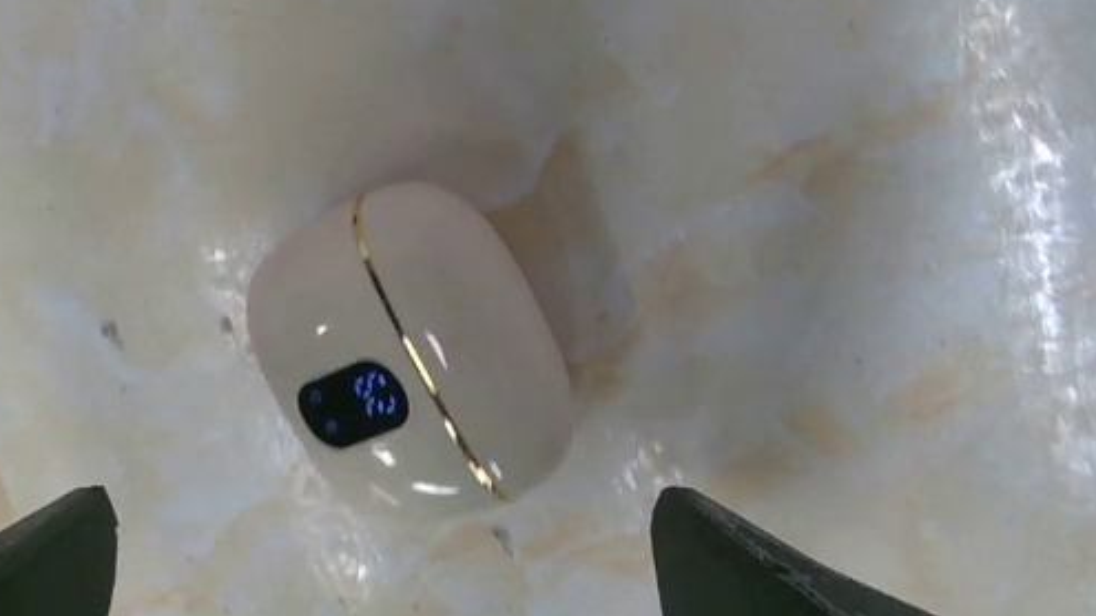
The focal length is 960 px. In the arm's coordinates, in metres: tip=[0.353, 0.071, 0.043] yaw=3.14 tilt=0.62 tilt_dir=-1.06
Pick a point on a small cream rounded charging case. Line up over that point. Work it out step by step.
Small cream rounded charging case: at (406, 348)
Where the gripper would land: (393, 497)
Offset right in the picture ≈ 0.003 m
Offset up in the picture ≈ 0.026 m
Picture right, in the arm's axes = (cos(yaw), sin(yaw)) = (cos(3.14), sin(3.14)) = (-1.000, 0.002)
Picture up, in the arm's axes = (-sin(yaw), cos(yaw)) = (-0.002, -1.000)
Move = offset right × picture right + offset up × picture up = 0.003 × (-1.000, 0.002) + 0.026 × (-0.002, -1.000) = (-0.003, -0.026) m
New position = tip + move = (0.353, 0.071) + (-0.003, -0.026) = (0.350, 0.045) m
Distance to move = √((-0.003)² + (-0.026)²) = 0.026 m
Lined up before moving (within 0.02 m)? 0.026 ≥ 0.02, so no
